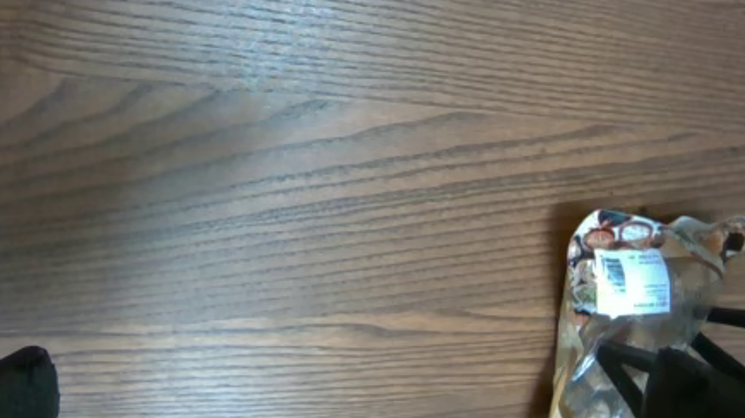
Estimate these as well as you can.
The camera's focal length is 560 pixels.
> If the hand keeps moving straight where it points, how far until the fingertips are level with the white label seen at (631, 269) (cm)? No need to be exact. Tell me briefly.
Still 21 cm.
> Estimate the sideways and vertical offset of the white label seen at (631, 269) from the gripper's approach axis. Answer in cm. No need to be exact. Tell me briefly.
It's 18 cm right and 12 cm down.
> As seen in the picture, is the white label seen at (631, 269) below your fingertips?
No.
